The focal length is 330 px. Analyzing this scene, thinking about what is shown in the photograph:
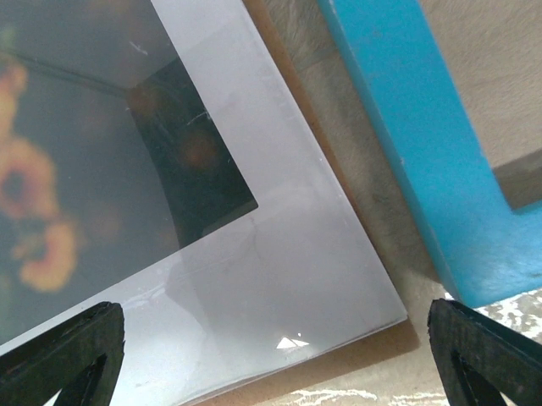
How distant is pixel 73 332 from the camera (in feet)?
0.243

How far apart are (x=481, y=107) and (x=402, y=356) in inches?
3.34

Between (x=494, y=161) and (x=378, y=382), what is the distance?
83mm

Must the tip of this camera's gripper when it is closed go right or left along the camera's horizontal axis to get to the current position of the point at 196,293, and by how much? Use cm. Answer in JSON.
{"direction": "left", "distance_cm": 2.8}

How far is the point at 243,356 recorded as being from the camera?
11.7cm

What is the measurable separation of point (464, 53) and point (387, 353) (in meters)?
0.100

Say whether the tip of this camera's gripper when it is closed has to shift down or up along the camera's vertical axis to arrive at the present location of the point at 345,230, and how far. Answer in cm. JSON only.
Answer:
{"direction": "up", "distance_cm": 2.5}

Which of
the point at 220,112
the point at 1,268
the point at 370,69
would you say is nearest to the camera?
the point at 370,69

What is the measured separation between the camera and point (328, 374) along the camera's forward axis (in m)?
0.115

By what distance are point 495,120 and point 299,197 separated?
2.55 inches

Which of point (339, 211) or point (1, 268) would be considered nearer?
point (339, 211)

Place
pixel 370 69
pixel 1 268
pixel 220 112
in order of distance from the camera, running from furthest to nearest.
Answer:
pixel 1 268, pixel 220 112, pixel 370 69

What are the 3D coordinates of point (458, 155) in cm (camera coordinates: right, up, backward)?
(4.9, 1.3, -8.6)

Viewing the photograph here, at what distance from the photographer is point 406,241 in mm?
108

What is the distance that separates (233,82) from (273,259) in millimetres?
60

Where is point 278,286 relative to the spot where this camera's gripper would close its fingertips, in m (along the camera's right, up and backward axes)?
(0.001, 0.006, -0.017)

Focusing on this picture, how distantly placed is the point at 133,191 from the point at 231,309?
0.179 ft

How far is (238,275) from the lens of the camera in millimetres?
114

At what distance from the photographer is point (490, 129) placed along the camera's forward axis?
101 mm

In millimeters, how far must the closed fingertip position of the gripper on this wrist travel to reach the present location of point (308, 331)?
21

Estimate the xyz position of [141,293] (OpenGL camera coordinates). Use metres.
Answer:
(-0.048, -0.033, -0.121)

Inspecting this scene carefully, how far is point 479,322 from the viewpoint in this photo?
0.243 feet

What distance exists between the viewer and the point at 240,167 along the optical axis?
0.361 ft

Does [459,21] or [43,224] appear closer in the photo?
[459,21]

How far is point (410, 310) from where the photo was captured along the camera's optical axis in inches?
4.35

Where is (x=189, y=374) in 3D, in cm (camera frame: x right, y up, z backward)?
(-3.1, -6.3, -12.1)

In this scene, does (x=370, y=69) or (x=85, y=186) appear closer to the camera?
(x=370, y=69)
